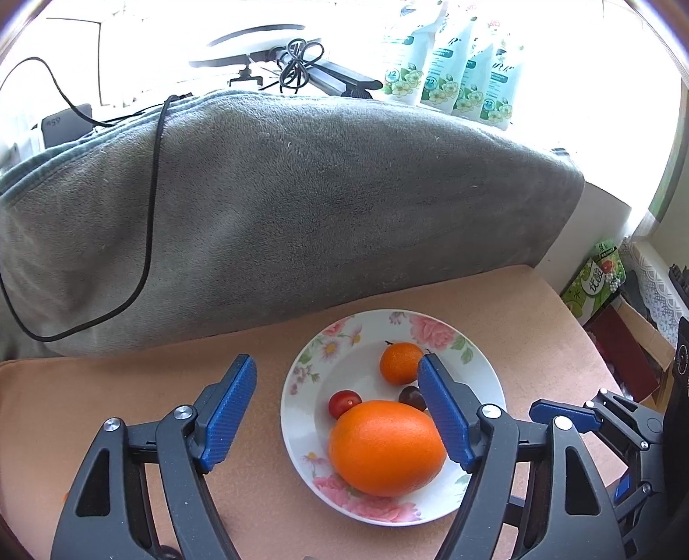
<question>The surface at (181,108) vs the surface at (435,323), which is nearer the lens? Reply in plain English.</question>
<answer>It's the surface at (181,108).</answer>
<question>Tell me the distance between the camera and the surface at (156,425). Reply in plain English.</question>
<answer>That's 0.063 m.</answer>
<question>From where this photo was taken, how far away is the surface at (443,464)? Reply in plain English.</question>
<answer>Looks like 0.133 m.</answer>
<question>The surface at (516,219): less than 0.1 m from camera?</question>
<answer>no</answer>
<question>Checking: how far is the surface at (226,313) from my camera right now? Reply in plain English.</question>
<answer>Close to 0.181 m.</answer>
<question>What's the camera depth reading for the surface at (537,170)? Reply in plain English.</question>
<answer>Its depth is about 0.220 m.</answer>
